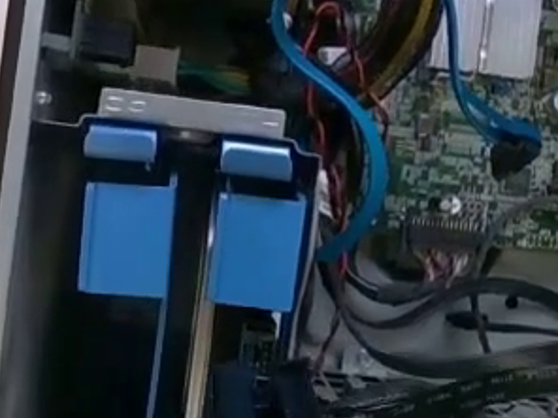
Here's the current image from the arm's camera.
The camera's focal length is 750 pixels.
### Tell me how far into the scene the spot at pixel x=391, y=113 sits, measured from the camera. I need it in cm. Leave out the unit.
31.9

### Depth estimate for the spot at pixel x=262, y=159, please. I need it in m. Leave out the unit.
0.173

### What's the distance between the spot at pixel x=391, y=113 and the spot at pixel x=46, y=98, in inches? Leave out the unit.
7.1

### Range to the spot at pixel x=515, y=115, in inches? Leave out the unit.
12.9

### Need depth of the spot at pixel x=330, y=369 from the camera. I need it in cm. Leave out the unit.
32.9

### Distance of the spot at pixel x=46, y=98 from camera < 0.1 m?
no

